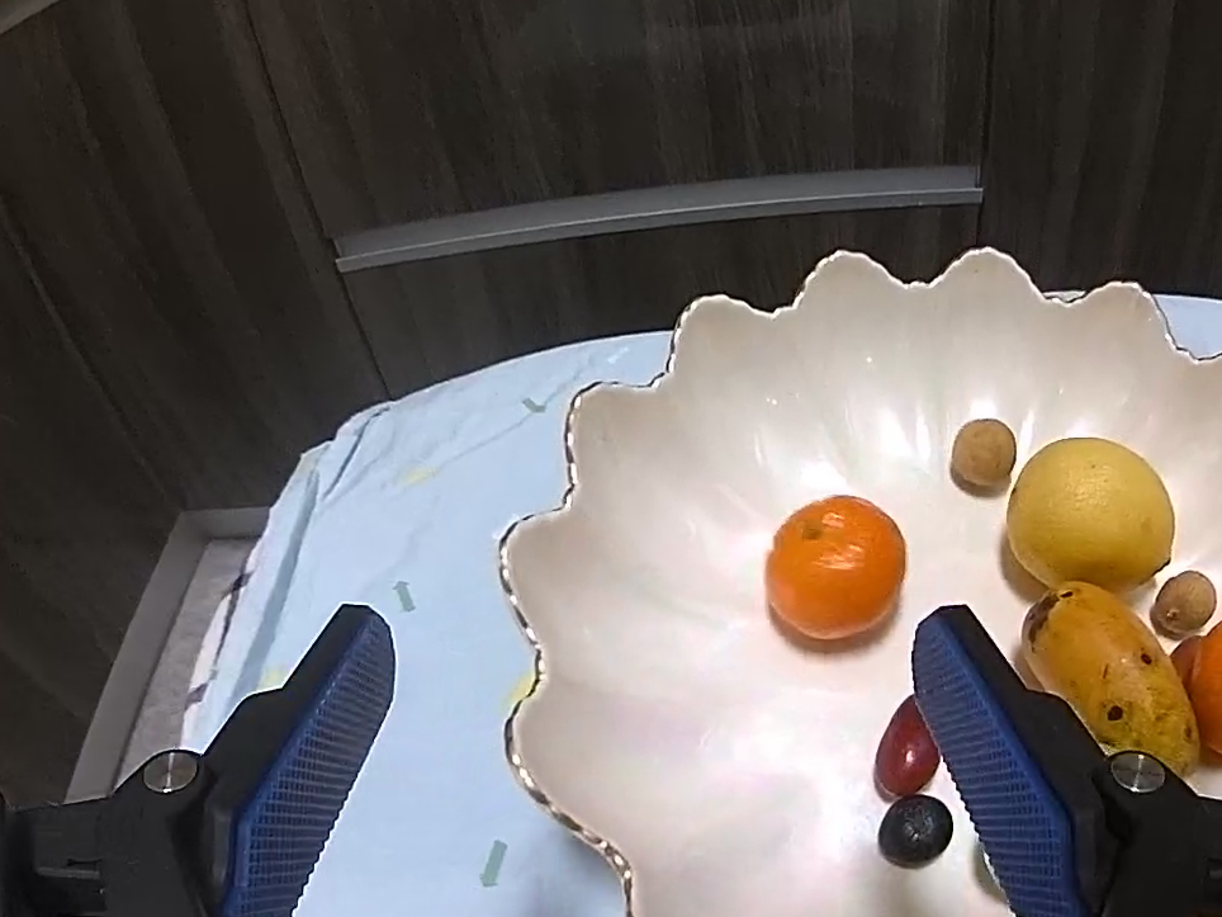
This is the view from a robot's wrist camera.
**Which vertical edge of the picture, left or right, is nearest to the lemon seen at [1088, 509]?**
Right.

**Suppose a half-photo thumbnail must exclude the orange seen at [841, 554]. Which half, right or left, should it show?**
Left.

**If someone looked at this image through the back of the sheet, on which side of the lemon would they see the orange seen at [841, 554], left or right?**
Right.

